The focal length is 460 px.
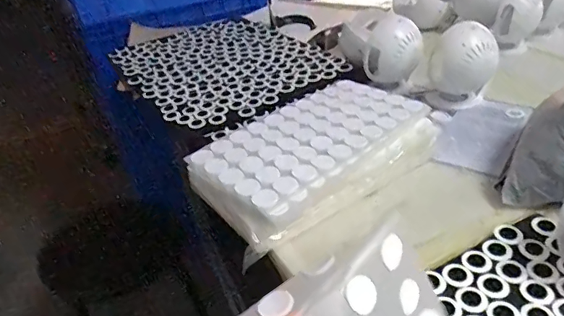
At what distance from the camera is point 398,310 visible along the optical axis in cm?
24.4

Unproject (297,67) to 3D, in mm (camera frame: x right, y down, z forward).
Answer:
(29, -170, 855)

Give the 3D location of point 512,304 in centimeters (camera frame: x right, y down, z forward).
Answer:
(21.2, 13.5, 42.2)

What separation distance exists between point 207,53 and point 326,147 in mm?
482

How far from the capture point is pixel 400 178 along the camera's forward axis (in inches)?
23.76

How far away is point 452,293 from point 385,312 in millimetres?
235

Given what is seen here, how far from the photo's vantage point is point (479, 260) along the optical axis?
0.464 metres

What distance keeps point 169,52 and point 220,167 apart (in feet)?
1.648

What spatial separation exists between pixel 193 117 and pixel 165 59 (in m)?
0.251

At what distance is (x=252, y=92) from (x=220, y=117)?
0.084m

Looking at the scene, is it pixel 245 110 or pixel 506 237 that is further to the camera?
pixel 245 110

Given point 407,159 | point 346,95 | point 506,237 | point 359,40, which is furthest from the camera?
point 359,40

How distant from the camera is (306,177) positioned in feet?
1.733

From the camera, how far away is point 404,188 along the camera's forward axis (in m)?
0.593

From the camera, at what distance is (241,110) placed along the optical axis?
75.9 centimetres

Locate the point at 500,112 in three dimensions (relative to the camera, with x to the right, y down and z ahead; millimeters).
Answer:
(343, -72, 716)

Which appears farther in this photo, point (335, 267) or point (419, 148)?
point (419, 148)

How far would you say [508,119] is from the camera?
2.336ft

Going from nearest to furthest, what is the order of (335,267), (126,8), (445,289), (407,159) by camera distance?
(335,267)
(445,289)
(407,159)
(126,8)

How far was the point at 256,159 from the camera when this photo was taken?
560 millimetres

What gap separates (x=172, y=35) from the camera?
1046mm

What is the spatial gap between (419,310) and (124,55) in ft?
2.869
